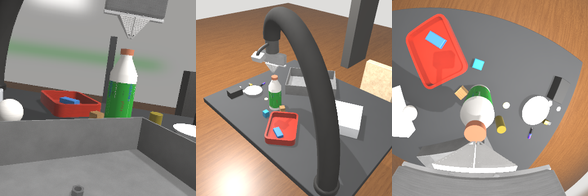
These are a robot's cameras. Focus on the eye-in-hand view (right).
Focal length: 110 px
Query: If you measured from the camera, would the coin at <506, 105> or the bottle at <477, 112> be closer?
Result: Looks like the bottle.
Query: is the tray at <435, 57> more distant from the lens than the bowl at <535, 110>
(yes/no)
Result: no
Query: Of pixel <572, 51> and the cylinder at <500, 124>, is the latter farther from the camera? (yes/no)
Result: no
